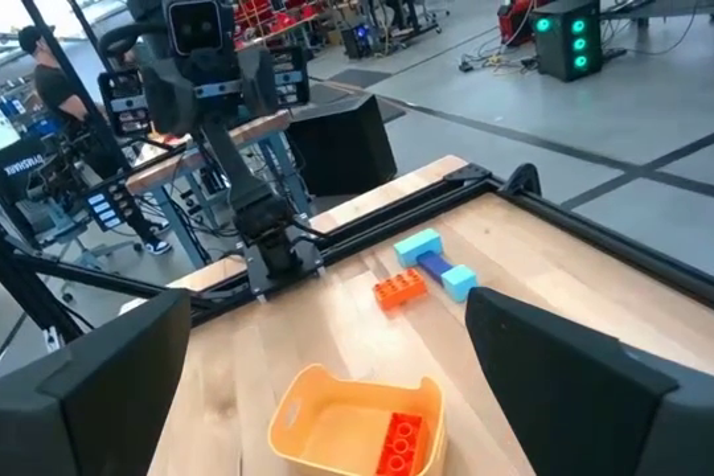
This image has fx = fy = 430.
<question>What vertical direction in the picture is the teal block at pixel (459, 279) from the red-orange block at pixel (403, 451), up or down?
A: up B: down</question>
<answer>A</answer>
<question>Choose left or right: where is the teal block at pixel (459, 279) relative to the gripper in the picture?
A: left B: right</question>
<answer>B</answer>
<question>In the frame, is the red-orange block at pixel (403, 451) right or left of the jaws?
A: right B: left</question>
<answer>A</answer>
